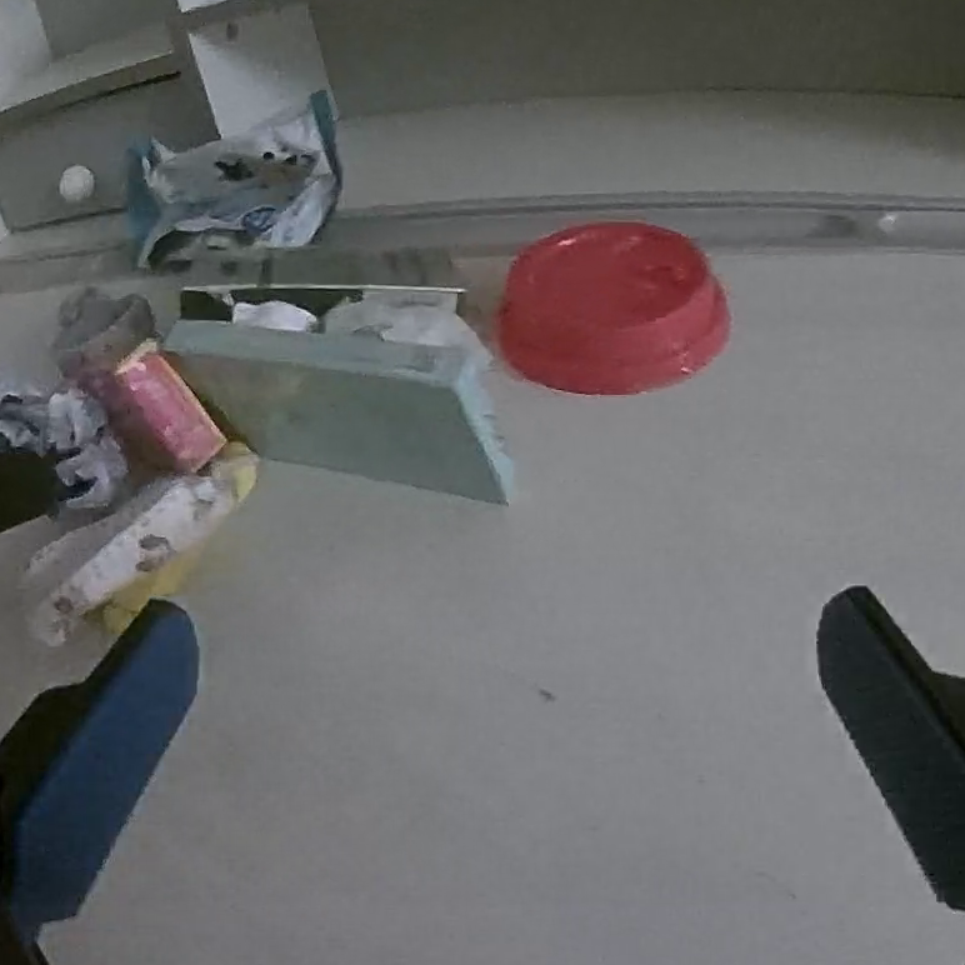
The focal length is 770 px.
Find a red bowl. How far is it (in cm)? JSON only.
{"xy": [606, 310], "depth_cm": 25.5}
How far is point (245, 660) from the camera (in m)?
0.193
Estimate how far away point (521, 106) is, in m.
0.481
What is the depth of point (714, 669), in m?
0.171
